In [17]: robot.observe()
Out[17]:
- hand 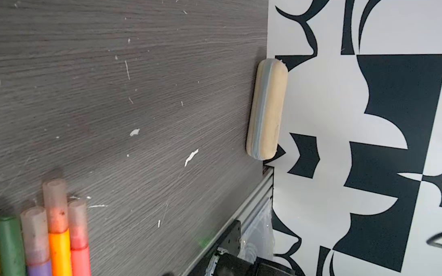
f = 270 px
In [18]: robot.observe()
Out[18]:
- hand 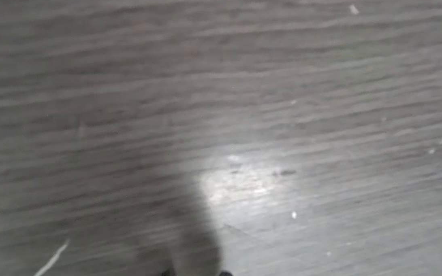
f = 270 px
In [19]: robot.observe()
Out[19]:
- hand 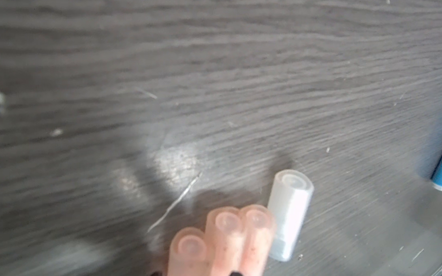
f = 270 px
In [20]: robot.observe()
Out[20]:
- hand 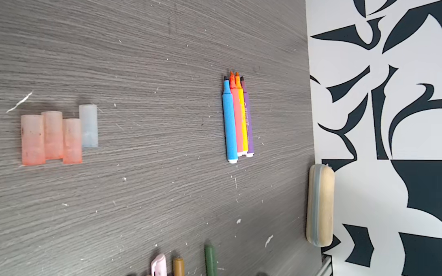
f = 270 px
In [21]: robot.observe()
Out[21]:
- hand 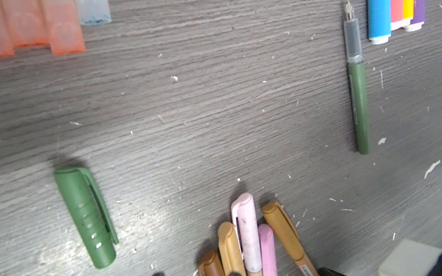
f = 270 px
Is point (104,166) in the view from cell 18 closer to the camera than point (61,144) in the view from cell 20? Yes.
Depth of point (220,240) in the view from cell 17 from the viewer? About 46.8 centimetres.
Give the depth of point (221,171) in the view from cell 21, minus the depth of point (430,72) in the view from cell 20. -46.9 centimetres.
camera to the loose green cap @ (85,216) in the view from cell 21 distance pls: About 13.6 centimetres.
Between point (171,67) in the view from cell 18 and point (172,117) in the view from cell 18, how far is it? About 1.3 centimetres.
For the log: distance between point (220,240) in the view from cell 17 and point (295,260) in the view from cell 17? About 36.6 centimetres.
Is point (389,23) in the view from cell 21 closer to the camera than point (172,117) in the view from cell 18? No.
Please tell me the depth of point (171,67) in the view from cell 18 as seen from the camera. About 6.7 centimetres.
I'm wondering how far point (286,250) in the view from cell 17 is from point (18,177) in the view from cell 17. About 70.0 centimetres.
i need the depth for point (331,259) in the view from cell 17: About 69.6 centimetres.
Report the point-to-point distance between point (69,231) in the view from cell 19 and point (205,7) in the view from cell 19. About 6.7 centimetres.
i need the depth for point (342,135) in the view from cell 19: About 13.9 centimetres.
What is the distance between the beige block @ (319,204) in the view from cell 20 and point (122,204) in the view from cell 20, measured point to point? About 51.3 centimetres.
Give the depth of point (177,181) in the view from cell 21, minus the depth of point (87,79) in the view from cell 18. 11.3 centimetres.
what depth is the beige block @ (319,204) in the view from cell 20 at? About 65.7 centimetres.
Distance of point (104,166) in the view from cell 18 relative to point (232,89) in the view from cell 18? About 4.0 centimetres.
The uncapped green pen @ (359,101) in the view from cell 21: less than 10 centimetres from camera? No.
